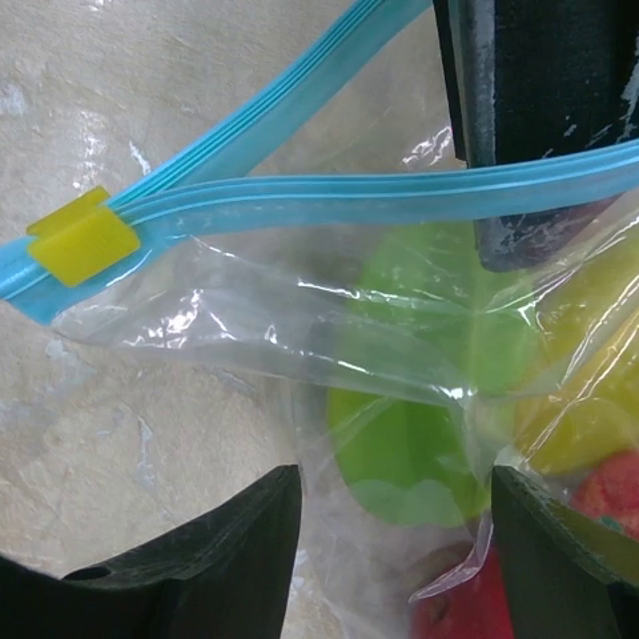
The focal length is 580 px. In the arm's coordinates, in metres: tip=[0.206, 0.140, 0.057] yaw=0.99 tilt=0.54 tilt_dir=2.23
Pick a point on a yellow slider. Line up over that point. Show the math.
Yellow slider: pixel (83, 242)
Where the gripper would land: (369, 408)
Error right in the picture ≈ -0.056 m
Error up in the picture ≈ 0.060 m
Picture right, in the arm's axes = (cos(yaw), sin(yaw)) = (cos(0.99), sin(0.99)) = (0.549, 0.836)
Picture up, in the arm's axes = (-sin(yaw), cos(yaw)) = (-0.836, 0.549)
Move = error right × picture right + error up × picture up = -0.056 × (0.549, 0.836) + 0.060 × (-0.836, 0.549) = (-0.081, -0.014) m
New position = tip + move = (0.206, 0.140) + (-0.081, -0.014) = (0.125, 0.126) m
Length of the move = √((-0.081)² + (-0.014)²) = 0.082 m
Lined up before moving (within 0.02 m)? 0.082 ≥ 0.02, so no
